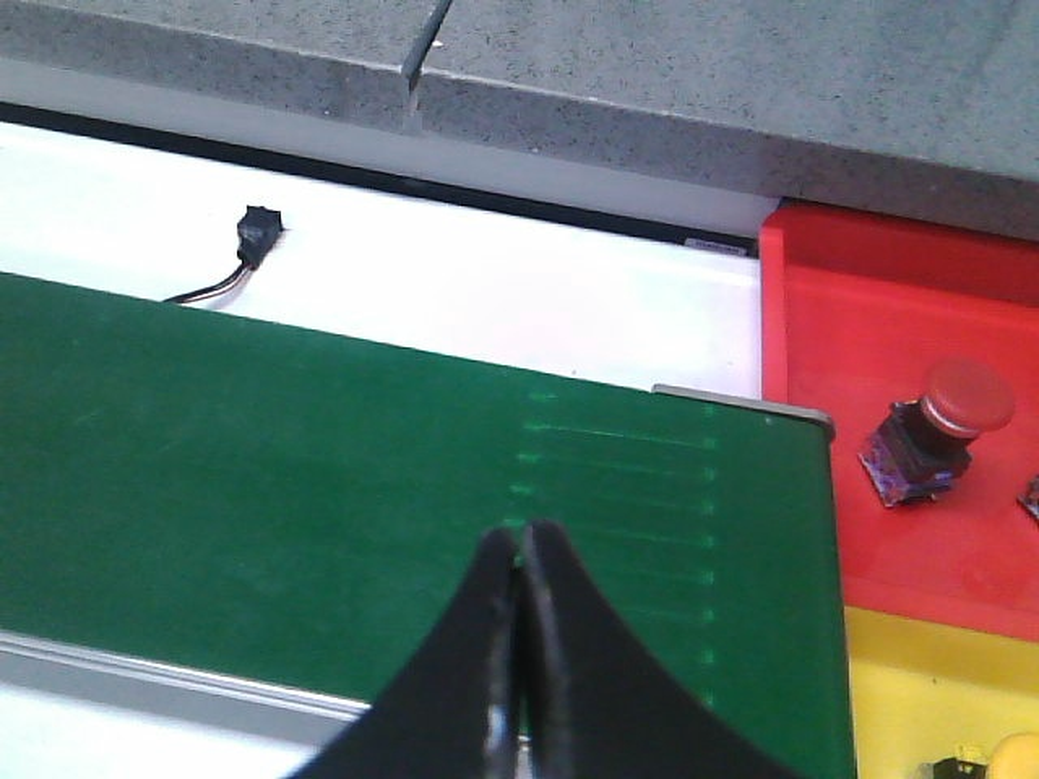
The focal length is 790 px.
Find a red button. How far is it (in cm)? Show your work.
Position in the image: (968, 398)
Endpoints: (964, 437), (974, 361)
Apparent span = sqrt((974 - 964)^2 + (437 - 361)^2) = 77 px
True span: about 3.6 cm
Depth = focal length * true span / apparent span = 790 * 3.6 / 77 = 36.9 cm
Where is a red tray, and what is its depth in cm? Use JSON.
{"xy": [870, 299], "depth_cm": 48.4}
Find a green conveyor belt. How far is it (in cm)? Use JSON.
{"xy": [239, 495], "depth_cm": 30.3}
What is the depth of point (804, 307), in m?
0.477
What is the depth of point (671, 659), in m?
0.278
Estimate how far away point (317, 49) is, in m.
0.443
